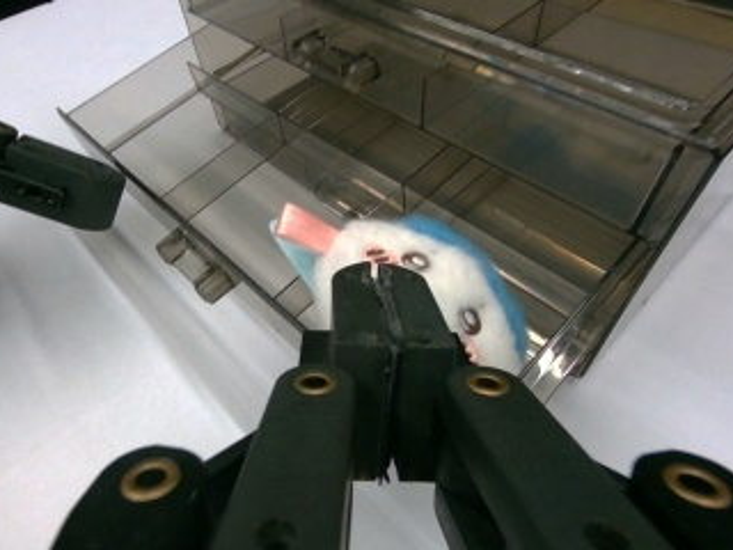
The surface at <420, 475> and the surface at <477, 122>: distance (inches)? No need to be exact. Approximately 4 inches.
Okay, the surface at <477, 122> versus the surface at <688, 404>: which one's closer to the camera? Looks like the surface at <477, 122>.
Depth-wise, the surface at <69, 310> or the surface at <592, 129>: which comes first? Pretty sure it's the surface at <592, 129>.
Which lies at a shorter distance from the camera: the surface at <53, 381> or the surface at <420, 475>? The nearer one is the surface at <420, 475>.
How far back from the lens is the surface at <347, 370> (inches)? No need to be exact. 3 inches, roughly.
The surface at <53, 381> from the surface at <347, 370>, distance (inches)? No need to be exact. Roughly 7 inches in a straight line.
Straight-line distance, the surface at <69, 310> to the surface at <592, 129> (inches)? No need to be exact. Looks like 9 inches.
